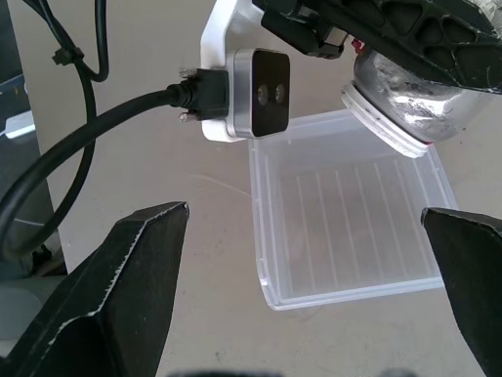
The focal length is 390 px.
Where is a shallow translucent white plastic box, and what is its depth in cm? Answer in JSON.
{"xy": [342, 220], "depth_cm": 25.2}
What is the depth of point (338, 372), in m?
0.210
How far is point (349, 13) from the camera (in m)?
0.123
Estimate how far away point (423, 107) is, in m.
0.134
